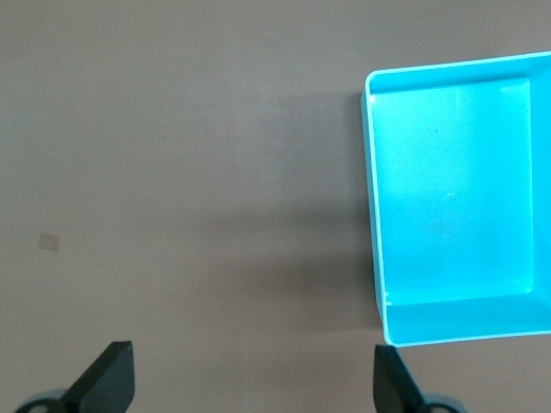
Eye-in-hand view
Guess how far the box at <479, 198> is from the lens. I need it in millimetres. roughly 548 mm
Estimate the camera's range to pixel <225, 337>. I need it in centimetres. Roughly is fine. roughly 59 cm
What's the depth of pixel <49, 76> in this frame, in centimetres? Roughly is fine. roughly 56 cm
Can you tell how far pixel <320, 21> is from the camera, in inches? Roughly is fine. roughly 21 in
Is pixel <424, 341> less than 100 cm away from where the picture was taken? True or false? true
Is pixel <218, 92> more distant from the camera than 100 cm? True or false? false
